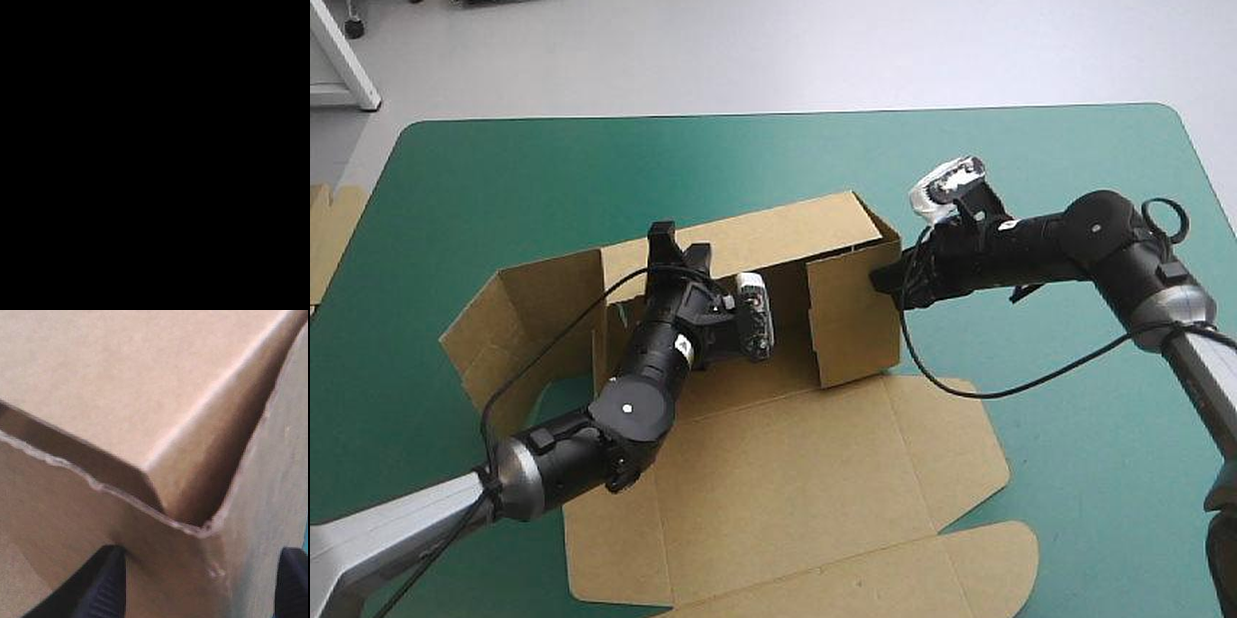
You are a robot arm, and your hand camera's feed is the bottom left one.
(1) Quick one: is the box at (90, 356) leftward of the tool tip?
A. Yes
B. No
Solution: A.
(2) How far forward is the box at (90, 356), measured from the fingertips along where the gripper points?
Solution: 0.2 inches.
